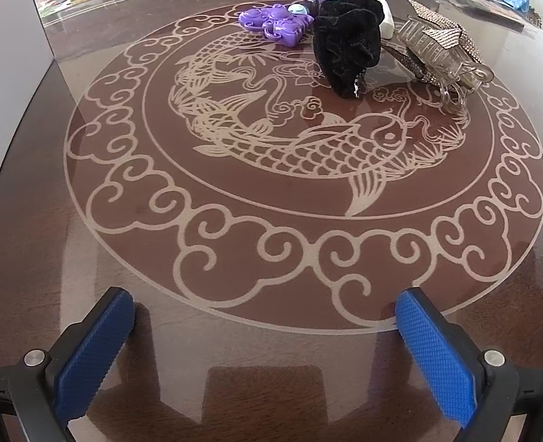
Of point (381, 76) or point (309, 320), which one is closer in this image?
point (309, 320)

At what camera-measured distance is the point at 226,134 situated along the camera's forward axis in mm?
163

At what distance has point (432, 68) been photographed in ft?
0.540

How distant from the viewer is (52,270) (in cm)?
11.8

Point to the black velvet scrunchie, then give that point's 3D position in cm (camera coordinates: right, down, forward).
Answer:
(347,45), at (4.5, -10.1, 15.6)

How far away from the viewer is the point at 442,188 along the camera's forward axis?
14.7 cm

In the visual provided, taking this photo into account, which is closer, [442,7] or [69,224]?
[69,224]

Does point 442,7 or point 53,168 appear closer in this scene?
point 53,168

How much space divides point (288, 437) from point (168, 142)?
0.151 m

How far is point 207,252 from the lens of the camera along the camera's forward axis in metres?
0.127

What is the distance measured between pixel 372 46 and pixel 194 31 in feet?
0.551

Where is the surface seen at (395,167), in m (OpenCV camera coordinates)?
(0.066, -0.027, 0.153)

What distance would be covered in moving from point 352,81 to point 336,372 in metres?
0.159

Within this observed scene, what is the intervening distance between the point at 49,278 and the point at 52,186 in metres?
0.057

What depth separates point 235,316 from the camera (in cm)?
11.3

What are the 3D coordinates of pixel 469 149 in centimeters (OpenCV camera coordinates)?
(12.5, -4.3, 16.3)

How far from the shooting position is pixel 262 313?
114mm

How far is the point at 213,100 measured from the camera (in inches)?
7.06
